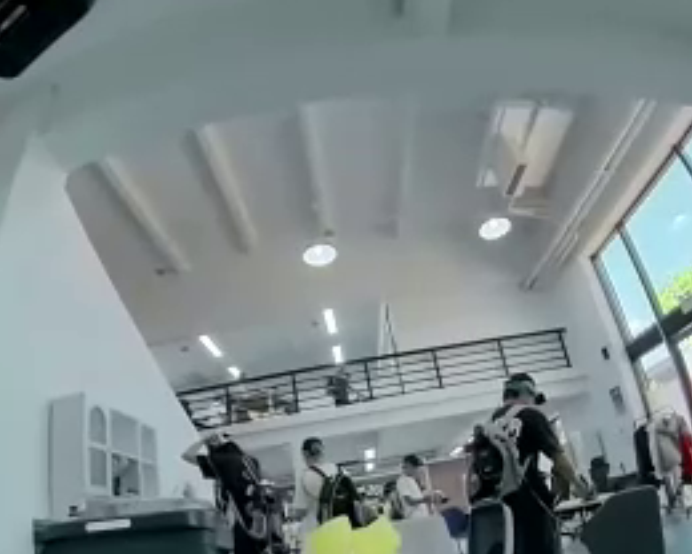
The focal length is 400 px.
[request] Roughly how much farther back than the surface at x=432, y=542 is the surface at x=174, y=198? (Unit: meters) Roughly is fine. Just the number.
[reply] 5.2
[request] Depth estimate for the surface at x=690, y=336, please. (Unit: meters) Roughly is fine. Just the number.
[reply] 4.2
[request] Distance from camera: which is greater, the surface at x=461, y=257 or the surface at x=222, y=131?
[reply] surface at x=461, y=257
